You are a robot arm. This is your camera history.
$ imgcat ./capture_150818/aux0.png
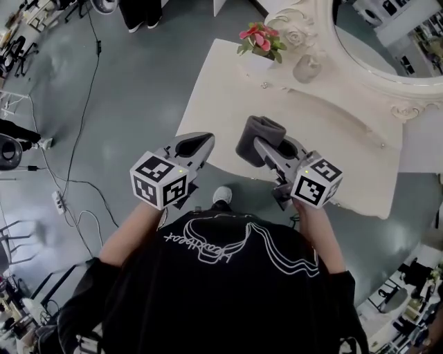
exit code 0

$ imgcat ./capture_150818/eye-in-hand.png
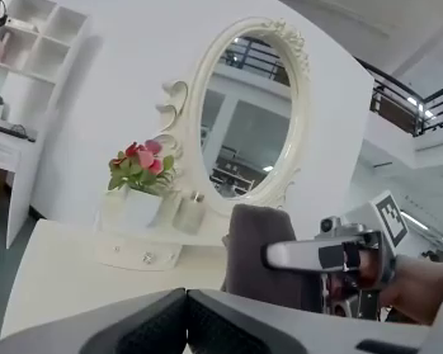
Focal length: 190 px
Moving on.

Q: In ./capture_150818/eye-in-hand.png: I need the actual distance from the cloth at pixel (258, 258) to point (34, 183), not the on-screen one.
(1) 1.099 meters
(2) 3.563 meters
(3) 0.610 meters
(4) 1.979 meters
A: (4) 1.979 meters
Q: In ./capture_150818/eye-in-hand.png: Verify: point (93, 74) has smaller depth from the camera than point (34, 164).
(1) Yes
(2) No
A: (2) No
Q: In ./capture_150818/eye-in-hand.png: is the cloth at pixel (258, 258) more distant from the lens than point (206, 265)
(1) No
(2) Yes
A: (1) No
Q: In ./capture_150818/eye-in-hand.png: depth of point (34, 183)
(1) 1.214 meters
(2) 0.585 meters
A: (1) 1.214 meters
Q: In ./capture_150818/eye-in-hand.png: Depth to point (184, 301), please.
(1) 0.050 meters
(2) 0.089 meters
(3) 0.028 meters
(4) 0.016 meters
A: (2) 0.089 meters
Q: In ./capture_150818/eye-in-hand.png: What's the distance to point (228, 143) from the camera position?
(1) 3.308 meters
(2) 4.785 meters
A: (1) 3.308 meters
